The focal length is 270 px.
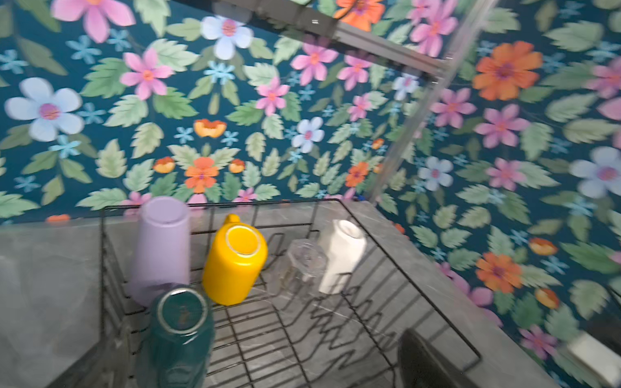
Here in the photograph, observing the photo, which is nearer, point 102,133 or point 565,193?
point 102,133

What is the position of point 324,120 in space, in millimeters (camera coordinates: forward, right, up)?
(674, 26, 167)

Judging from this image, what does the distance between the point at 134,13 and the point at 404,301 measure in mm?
686

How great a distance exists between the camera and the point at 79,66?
33.6 cm

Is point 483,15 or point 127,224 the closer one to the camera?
point 127,224

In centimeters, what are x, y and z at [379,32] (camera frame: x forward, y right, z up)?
(60.9, 14.0, 32.2)

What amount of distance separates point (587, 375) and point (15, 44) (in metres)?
1.106

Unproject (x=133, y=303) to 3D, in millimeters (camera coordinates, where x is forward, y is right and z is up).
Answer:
(362, -258, -149)

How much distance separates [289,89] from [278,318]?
1.354ft

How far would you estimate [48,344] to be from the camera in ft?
0.932

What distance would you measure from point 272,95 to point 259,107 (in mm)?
35

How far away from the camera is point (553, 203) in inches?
26.27

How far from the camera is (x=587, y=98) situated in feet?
2.042

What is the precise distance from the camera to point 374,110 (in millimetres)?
752

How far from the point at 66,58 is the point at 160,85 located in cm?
12.6

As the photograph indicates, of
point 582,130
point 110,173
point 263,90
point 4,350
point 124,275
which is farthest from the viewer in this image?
point 582,130

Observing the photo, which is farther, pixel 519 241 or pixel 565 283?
pixel 519 241

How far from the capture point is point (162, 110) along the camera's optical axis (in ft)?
1.434

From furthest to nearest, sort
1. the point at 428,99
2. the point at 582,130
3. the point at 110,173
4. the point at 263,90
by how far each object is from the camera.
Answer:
the point at 428,99
the point at 582,130
the point at 263,90
the point at 110,173

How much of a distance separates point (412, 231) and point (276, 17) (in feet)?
2.278

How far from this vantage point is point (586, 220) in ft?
2.082

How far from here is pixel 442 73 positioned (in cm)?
77.6

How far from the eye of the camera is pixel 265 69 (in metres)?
0.511
